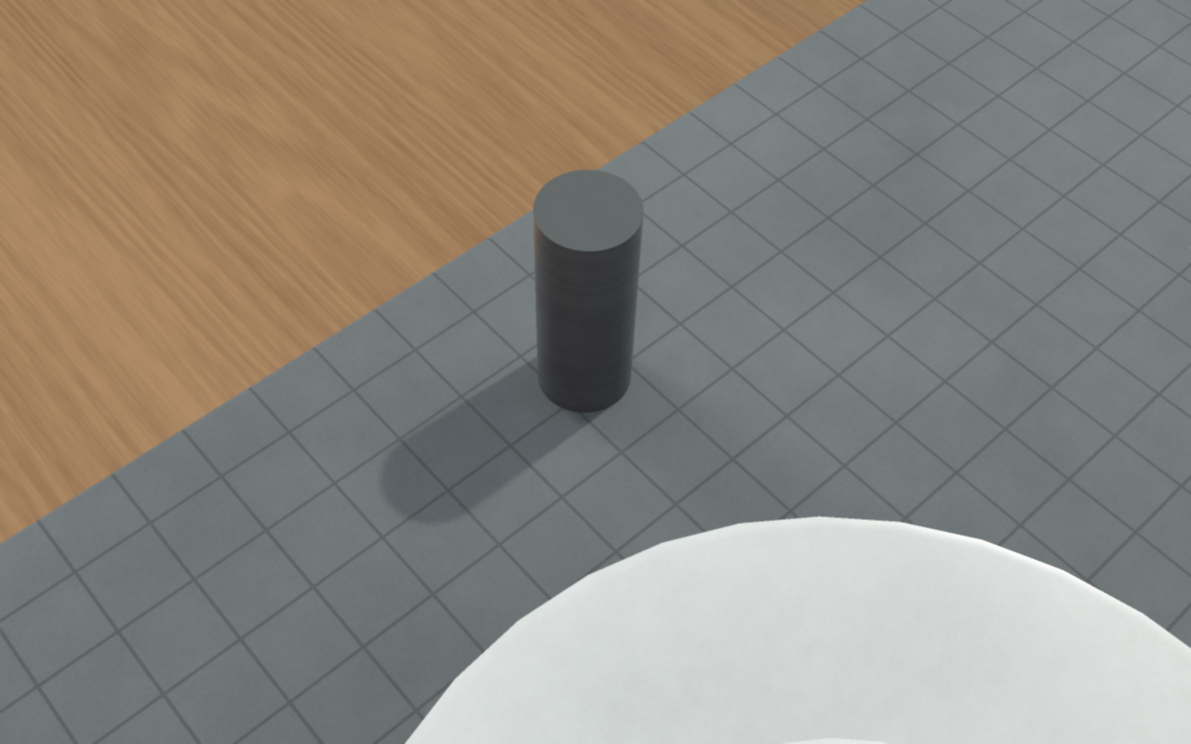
[request] Does the cylinder seen at (586, 287) fit in 0.01 m of space side to side?
[reply] No
[request] How much distance separates the camera from the cylinder seen at (586, 287)? (Unit: meters) Round it. Answer in a sentence.
[reply] That's 0.28 m.
